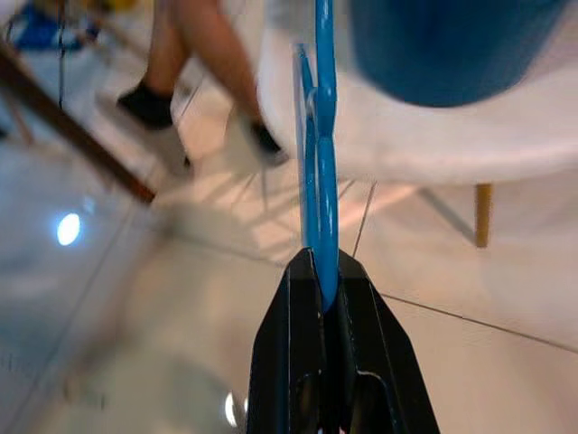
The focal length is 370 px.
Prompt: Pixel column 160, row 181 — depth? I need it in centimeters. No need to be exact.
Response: roughly 97 cm

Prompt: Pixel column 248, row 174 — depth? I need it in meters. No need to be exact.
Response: roughly 0.95 m

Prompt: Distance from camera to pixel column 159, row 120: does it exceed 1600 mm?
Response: no

